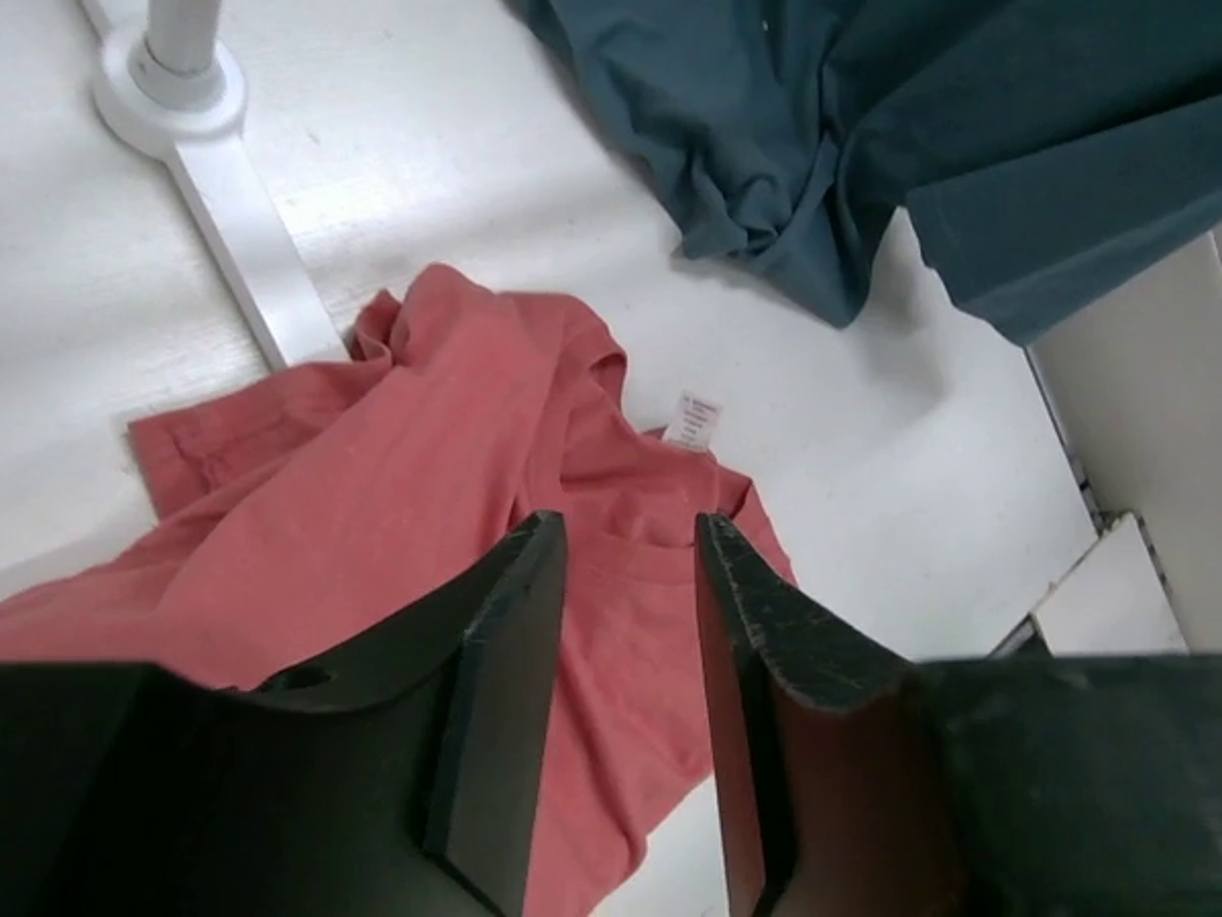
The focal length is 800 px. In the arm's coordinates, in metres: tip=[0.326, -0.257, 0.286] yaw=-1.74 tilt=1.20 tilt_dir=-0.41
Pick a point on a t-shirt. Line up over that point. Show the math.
T-shirt: pixel (322, 494)
Spot straight below the gripper: (361, 588)
Error right in the picture: about -0.022 m
Error up in the picture: about 0.037 m
Picture right, in the arm's axes = (cos(yaw), sin(yaw)) = (cos(-1.74), sin(-1.74)) = (-0.168, -0.986)
Picture up, in the arm's axes = (-sin(yaw), cos(yaw)) = (0.986, -0.168)
Move = error right * picture right + error up * picture up = -0.022 * (-0.168, -0.986) + 0.037 * (0.986, -0.168) = (0.040, 0.015) m
Goal = tip + move = (0.326, -0.257) + (0.040, 0.015) = (0.366, -0.242) m
Distance to move = sqrt(0.040^2 + 0.015^2) = 0.043 m
Lined up to begin with (within 0.02 m)? 0.043 >= 0.02, so no
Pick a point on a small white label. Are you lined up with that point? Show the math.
Small white label: pixel (689, 428)
Spot straight below the gripper: (361, 588)
Error right in the picture: about 0.172 m
Error up in the picture: about 0.093 m
Picture right, in the arm's axes = (cos(yaw), sin(yaw)) = (cos(-1.74), sin(-1.74)) = (-0.168, -0.986)
Picture up, in the arm's axes = (-sin(yaw), cos(yaw)) = (0.986, -0.168)
Move = error right * picture right + error up * picture up = 0.172 * (-0.168, -0.986) + 0.093 * (0.986, -0.168) = (0.063, -0.185) m
Goal = tip + move = (0.326, -0.257) + (0.063, -0.185) = (0.389, -0.442) m
Distance to move = sqrt(0.063^2 + (-0.185)^2) = 0.195 m
Lined up (within 0.02 m)? 0.195 >= 0.02, so no
